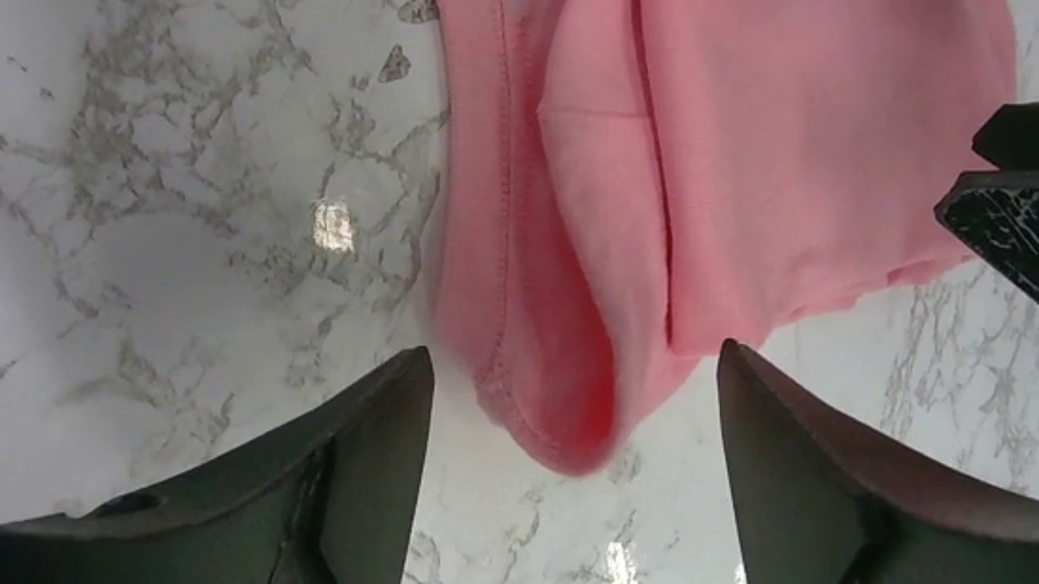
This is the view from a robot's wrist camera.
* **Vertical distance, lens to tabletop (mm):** 159
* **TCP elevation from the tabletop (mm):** 40
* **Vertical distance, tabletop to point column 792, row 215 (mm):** 20
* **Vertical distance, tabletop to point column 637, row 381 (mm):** 23
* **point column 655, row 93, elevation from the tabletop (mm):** 20
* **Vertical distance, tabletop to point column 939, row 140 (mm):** 24
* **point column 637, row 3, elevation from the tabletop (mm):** 17
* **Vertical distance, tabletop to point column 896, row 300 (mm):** 0
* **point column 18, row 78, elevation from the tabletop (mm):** 0
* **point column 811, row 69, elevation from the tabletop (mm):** 21
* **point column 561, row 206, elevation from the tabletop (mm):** 16
